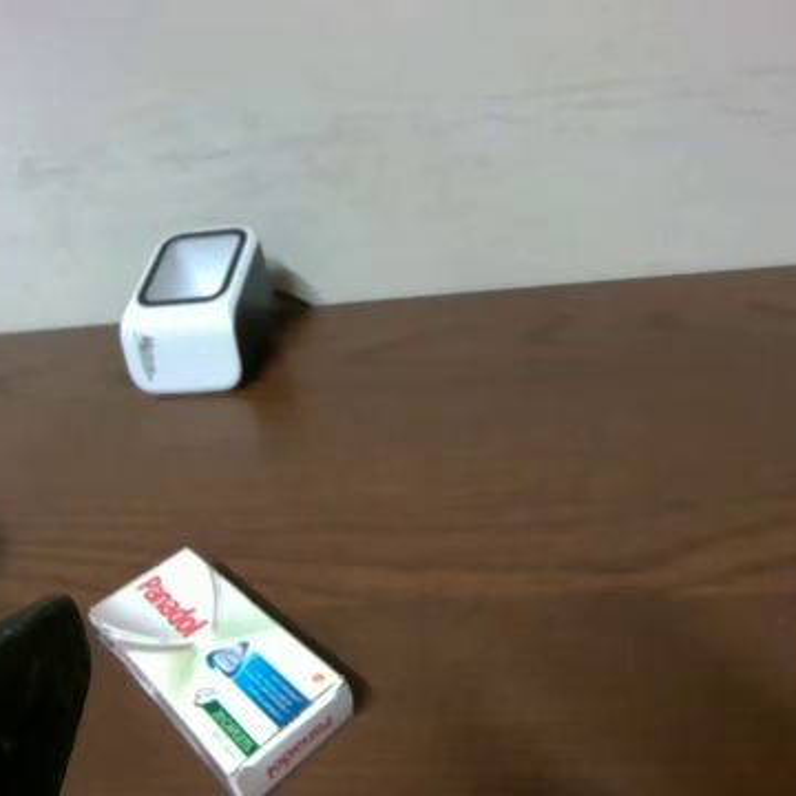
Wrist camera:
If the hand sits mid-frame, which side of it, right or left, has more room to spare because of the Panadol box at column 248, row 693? right
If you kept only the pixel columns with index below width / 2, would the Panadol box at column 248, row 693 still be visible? yes
